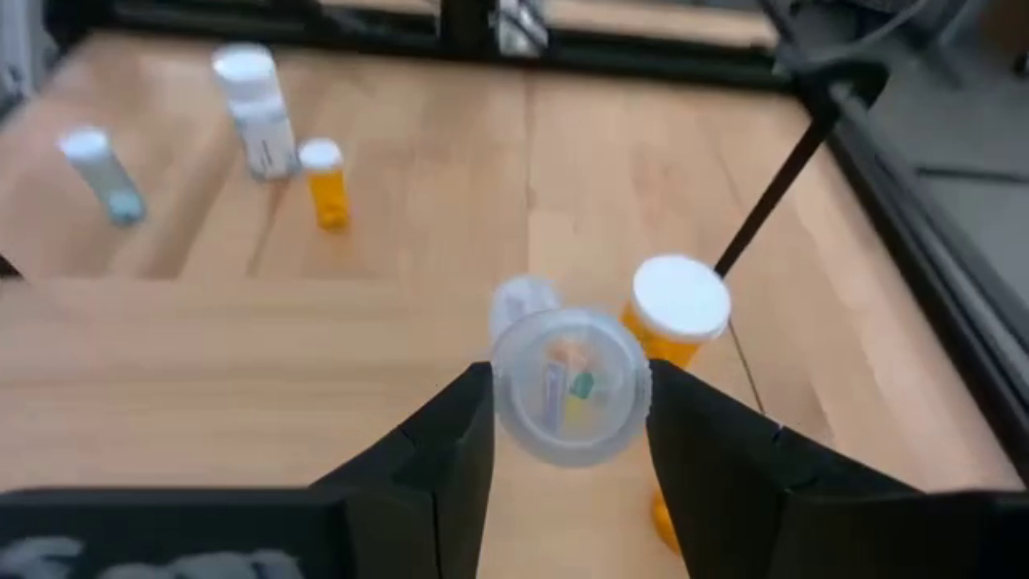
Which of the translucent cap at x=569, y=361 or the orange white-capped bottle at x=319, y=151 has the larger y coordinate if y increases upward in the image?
The orange white-capped bottle.

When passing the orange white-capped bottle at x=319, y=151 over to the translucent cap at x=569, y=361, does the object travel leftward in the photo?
No.

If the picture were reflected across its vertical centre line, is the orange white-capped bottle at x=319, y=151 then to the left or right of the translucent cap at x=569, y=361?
Right.

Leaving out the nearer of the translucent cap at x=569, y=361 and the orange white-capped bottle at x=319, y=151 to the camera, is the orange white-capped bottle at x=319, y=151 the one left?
Yes.

